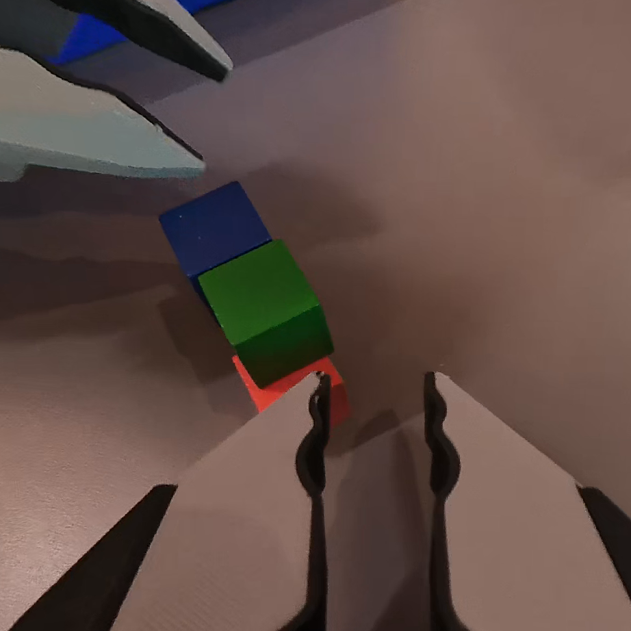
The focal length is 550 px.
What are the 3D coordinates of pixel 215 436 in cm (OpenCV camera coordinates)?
(-3.2, 4.2, 18.5)

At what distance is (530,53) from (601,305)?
0.132 meters

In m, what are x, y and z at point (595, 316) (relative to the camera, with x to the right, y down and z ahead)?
(0.098, 0.001, 0.185)

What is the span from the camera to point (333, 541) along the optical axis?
15.8 centimetres

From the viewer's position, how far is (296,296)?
14.8cm

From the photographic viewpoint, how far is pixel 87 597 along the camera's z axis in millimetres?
72

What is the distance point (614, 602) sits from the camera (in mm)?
63

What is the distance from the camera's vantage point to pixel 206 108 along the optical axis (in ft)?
0.901

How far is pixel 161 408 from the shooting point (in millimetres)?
194

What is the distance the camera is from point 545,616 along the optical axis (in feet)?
0.204

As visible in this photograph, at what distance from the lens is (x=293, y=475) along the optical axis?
0.307ft

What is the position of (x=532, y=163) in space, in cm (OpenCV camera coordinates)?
(8.8, -5.7, 22.8)

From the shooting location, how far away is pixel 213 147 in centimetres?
26.0
